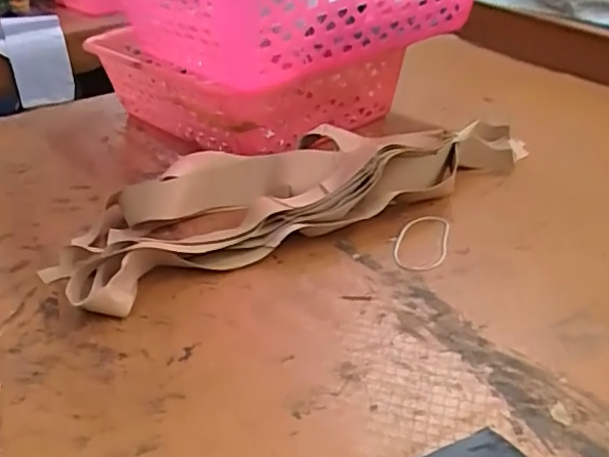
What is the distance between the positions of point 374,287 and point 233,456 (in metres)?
0.20

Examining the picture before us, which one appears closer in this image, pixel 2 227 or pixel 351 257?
pixel 351 257

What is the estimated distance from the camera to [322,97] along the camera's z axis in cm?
72.0

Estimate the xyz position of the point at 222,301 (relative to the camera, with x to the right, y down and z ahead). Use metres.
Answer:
(-0.072, 0.064, 0.516)

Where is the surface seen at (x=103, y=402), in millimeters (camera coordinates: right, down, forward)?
(-147, 127, 427)

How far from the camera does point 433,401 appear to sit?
413 mm

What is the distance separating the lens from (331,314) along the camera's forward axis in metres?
0.50

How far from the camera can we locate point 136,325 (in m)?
0.50

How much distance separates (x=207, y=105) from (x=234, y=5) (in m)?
0.17

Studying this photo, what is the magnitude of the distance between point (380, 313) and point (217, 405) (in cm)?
15.5

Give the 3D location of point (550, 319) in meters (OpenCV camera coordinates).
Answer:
(0.187, 0.069, 0.468)

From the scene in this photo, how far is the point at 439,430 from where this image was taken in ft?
1.29

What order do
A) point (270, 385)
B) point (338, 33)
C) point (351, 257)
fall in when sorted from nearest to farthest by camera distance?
point (270, 385), point (351, 257), point (338, 33)

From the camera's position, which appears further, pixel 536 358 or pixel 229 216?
pixel 229 216

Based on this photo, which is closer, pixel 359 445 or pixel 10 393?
pixel 359 445

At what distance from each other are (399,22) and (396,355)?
0.39m

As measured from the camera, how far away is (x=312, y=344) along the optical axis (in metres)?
0.47

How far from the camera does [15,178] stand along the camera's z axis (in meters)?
0.77

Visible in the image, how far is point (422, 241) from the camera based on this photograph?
22.58 inches

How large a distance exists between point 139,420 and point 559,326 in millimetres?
318

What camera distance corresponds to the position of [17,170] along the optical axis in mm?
795

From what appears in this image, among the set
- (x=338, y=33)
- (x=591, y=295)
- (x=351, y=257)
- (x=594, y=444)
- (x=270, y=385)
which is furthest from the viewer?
(x=338, y=33)
